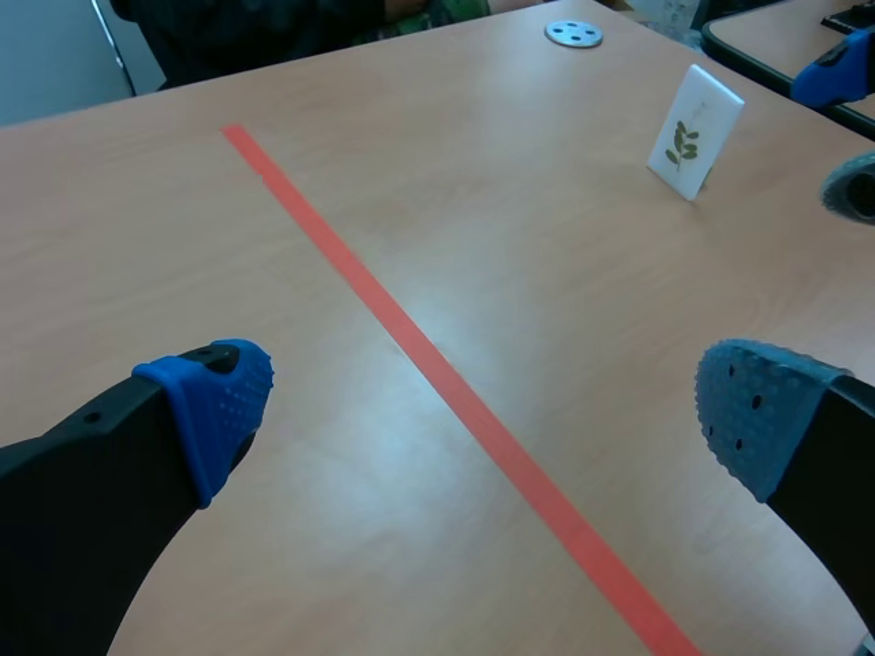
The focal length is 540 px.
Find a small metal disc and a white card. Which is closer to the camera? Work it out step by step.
Small metal disc: at (573, 30), depth ≈ 67.7 cm
White card: at (696, 133), depth ≈ 45.7 cm
Compare the depths: 45.7 < 67.7
Closer to the camera: white card
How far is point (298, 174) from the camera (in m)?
0.464
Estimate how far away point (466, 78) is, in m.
0.585
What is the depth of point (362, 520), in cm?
28.9
